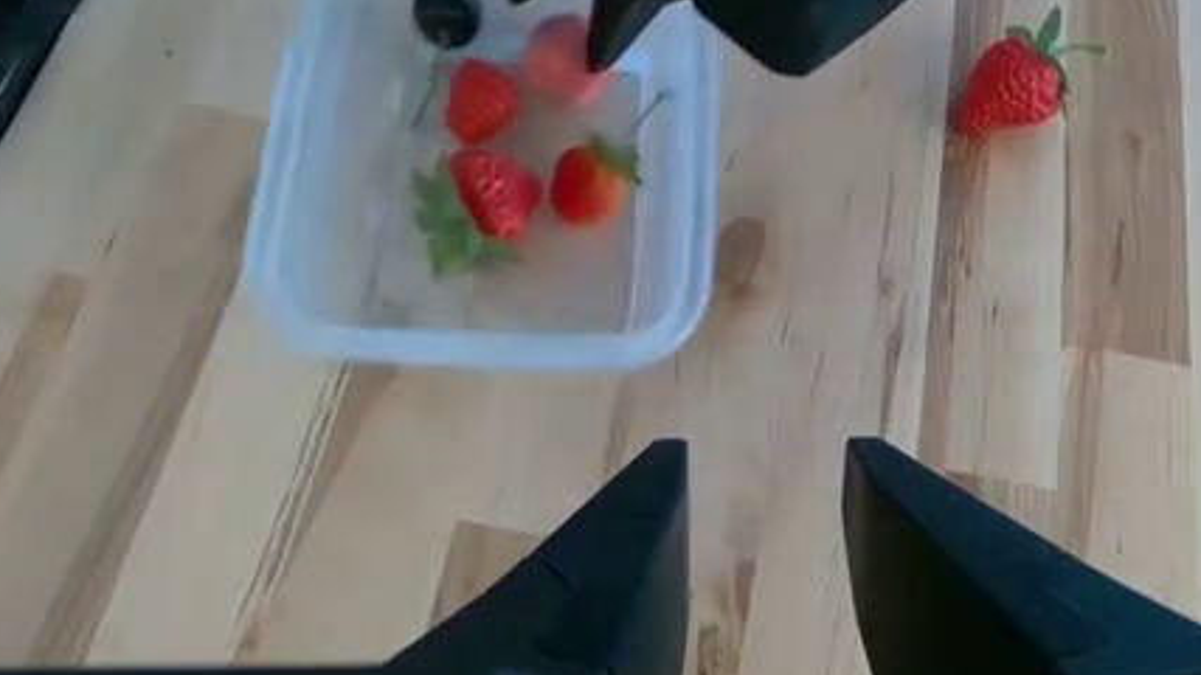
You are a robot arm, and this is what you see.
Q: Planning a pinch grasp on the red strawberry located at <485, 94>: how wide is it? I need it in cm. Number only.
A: 2.3
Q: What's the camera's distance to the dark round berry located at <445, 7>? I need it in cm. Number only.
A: 31.0
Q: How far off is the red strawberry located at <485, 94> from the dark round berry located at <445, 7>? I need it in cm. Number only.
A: 3.7
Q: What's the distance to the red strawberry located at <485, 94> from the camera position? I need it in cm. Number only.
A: 30.1
